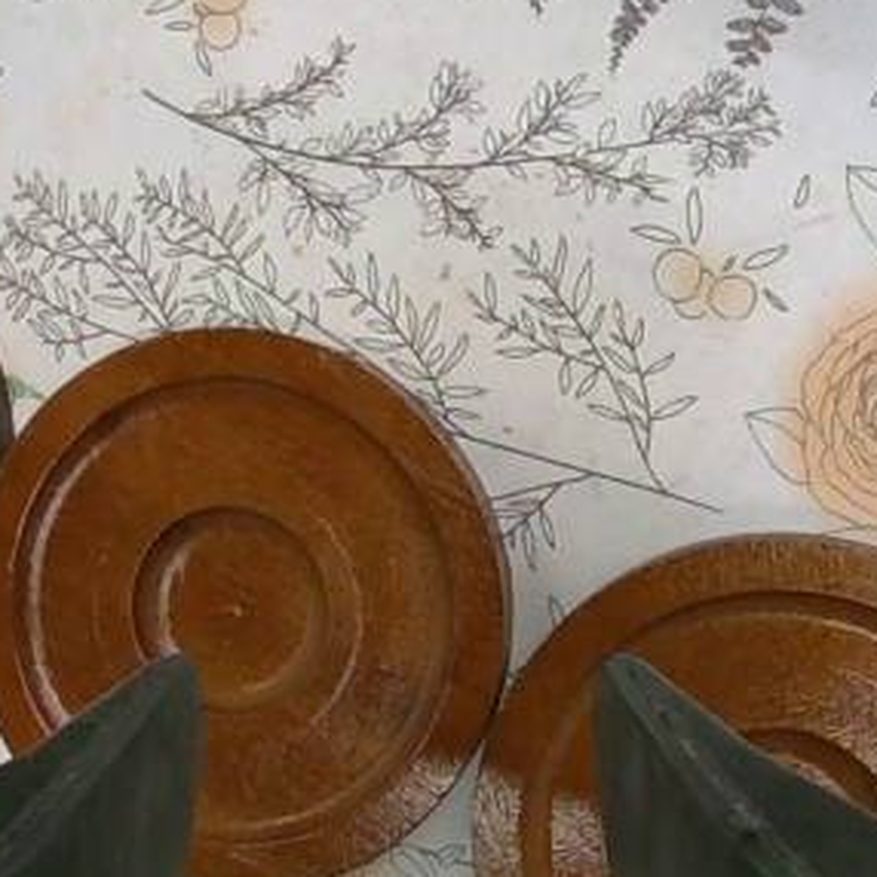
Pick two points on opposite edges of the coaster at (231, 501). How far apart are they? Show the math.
True size ≈ 10.8 cm
Edge pixels: (26, 432), (464, 763)
Size in pixels = √((464 - 26)² + (763 - 432)²) = 549 px
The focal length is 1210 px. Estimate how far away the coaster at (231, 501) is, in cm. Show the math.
Depth = focal length × true size / size in pixels = 1210 × 10.8 / 549 = 23.8 cm
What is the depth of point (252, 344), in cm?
22.7
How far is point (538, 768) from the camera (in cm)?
22.0
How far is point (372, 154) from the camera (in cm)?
23.0
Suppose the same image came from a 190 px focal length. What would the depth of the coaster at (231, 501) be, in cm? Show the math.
Depth = focal length × true size / size in pixels = 190 × 10.8 / 549 = 3.7 cm
